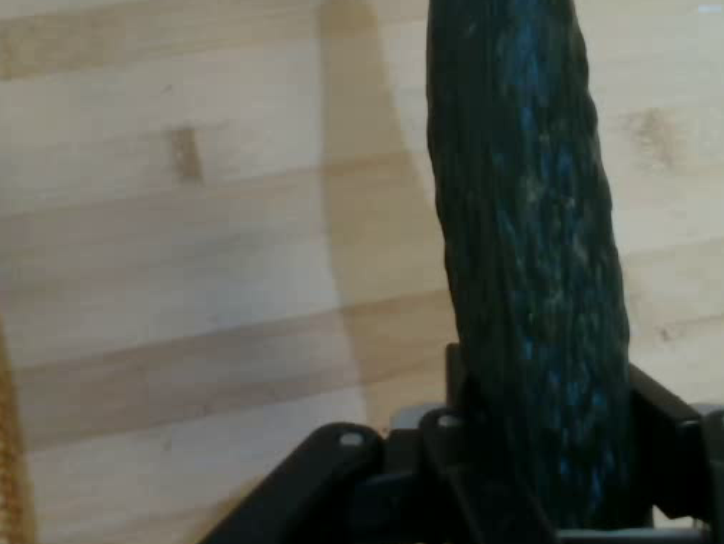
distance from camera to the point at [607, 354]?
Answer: 14.5 cm.
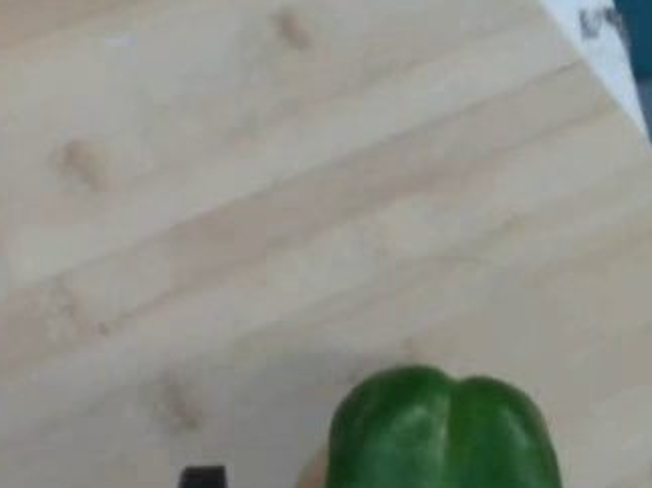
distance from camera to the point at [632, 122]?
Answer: 45.5 cm.
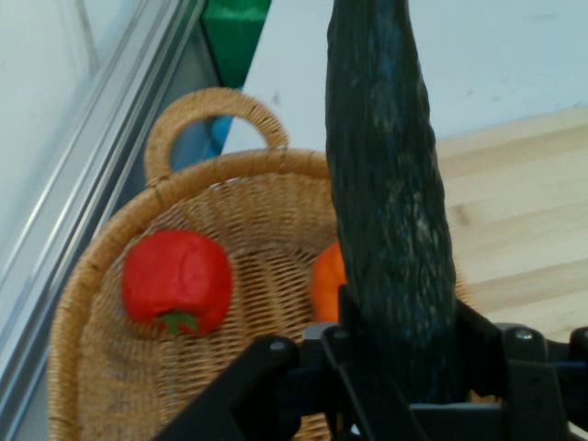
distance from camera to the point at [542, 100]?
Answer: 52.1 cm.
